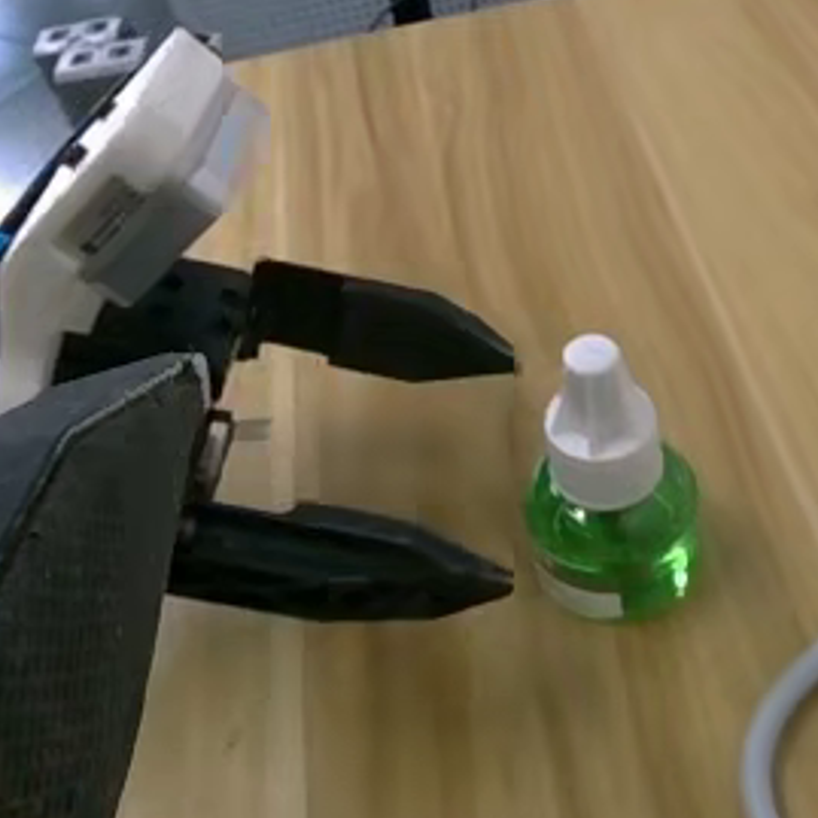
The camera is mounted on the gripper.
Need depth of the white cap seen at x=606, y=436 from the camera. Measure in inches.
I'd estimate 10.7 inches.

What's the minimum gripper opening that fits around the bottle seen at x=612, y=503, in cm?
roughly 3.8 centimetres

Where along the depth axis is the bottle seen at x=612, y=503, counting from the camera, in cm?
28.0 centimetres or so.

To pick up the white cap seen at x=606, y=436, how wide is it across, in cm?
Probably around 2.6 centimetres.

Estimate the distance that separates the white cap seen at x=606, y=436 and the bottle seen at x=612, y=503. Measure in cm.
My estimate is 2.0 centimetres.

